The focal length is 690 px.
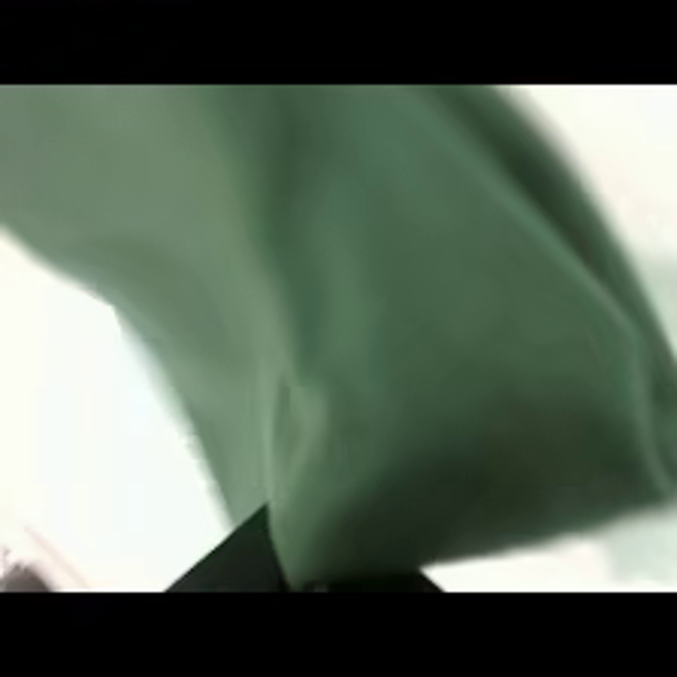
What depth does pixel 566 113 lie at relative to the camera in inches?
6.02

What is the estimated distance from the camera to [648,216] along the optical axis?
0.486 feet

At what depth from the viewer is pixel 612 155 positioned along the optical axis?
0.15 meters

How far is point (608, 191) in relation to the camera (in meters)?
0.15

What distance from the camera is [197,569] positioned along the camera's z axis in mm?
140
